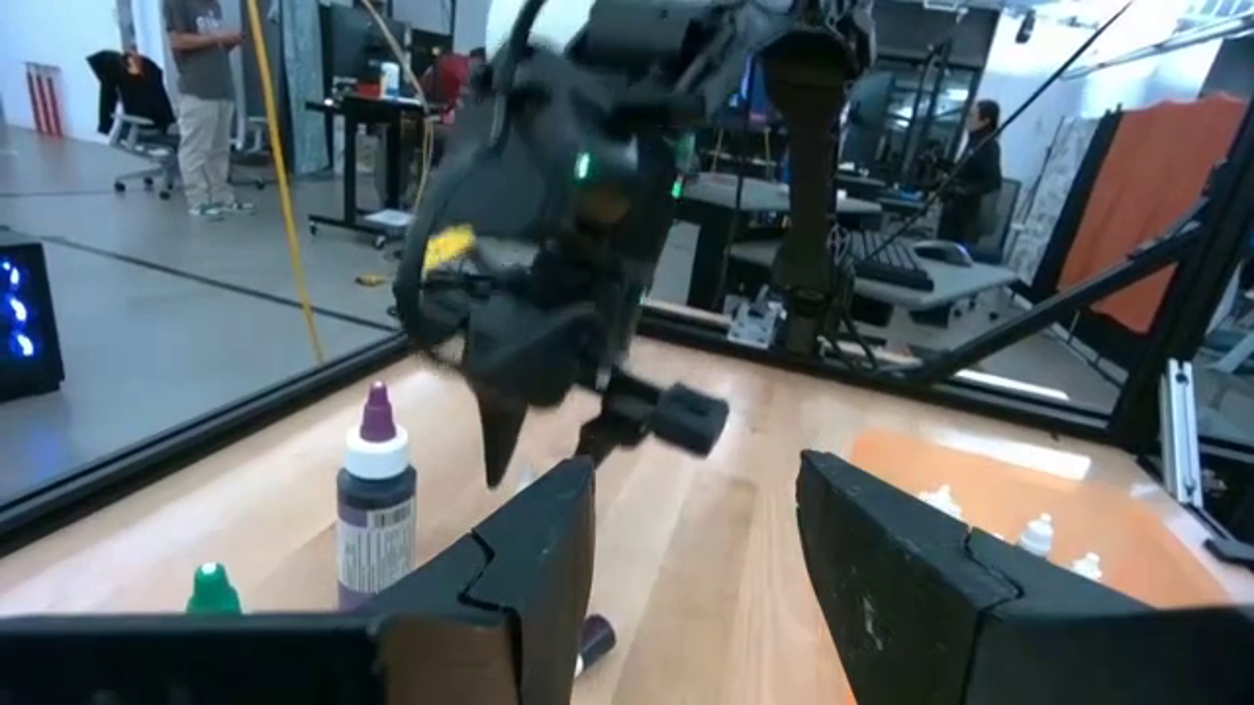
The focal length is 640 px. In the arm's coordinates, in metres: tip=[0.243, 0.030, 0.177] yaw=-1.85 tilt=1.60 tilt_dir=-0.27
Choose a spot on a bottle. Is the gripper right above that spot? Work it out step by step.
Bottle: pixel (377, 482)
Where the gripper would land: below the image
Error right in the image ≈ -0.106 m
Error up in the image ≈ 0.148 m
Image right, in the arm's axes = (cos(yaw), sin(yaw)) = (cos(-1.85), sin(-1.85)) = (-0.276, -0.961)
Image up, in the arm's axes = (-sin(yaw), cos(yaw)) = (0.961, -0.276)
Move = error right × image right + error up × image up = -0.106 × (-0.276, -0.961) + 0.148 × (0.961, -0.276) = (0.171, 0.061) m
Target = tip + move = (0.243, 0.030) + (0.171, 0.061) = (0.414, 0.091) m
Distance to move = √(0.171² + 0.061²) = 0.182 m
Lined up (within 0.02 m)? 0.182 ≥ 0.02, so no
